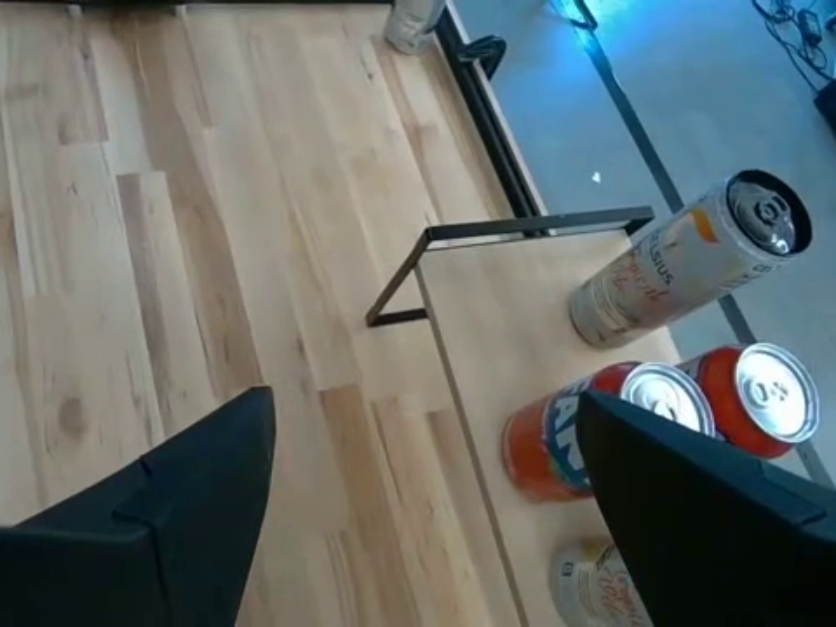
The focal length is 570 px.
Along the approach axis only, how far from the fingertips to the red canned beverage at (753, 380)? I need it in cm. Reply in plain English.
Along where the gripper points, the separation between its tips and the red canned beverage at (753, 380) is 17.2 centimeters.

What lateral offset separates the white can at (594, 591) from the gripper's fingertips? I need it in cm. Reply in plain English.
The off-center distance of the white can at (594, 591) from the gripper centerline is 10.4 centimeters right.

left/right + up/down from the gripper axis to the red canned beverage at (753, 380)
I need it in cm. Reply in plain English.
The sideways and vertical offset from the gripper's axis to the red canned beverage at (753, 380) is 18.5 centimeters right and 8.2 centimeters down.

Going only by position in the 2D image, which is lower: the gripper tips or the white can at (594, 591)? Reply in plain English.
In the 2D image, the white can at (594, 591) appears lower than the gripper tips.

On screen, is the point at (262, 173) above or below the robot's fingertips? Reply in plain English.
The point at (262, 173) appears above the robot's fingertips in the photo.

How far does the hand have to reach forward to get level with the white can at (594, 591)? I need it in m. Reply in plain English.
For the fingertips to be even with the white can at (594, 591), the arm must advance 0.140 meters.

